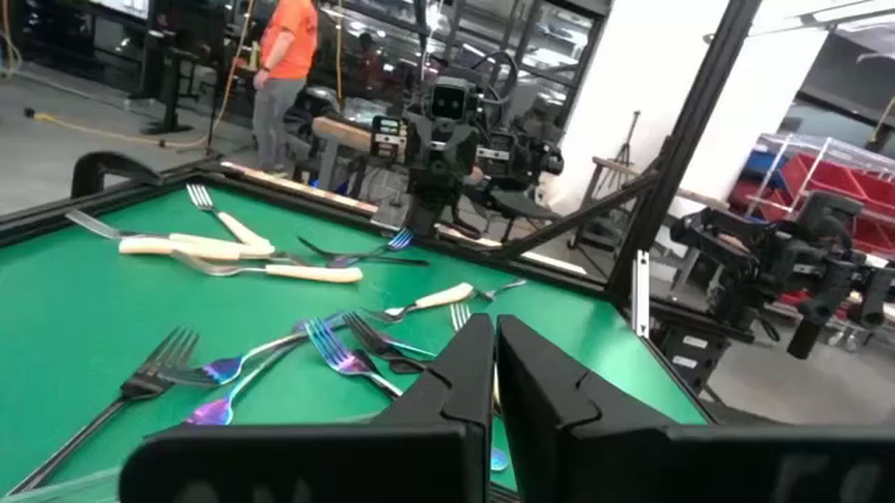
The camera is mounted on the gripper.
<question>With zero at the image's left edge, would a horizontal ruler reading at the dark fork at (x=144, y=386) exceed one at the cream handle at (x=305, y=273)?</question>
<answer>no</answer>
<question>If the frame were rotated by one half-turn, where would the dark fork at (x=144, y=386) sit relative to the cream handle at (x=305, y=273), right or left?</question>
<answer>right</answer>
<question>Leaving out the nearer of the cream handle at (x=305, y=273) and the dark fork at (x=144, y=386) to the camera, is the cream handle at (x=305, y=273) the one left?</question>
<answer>yes</answer>
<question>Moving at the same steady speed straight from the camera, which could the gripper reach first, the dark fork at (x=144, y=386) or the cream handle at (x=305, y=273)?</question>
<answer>the dark fork</answer>
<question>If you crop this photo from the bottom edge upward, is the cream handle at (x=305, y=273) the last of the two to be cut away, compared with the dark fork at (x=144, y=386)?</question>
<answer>yes</answer>
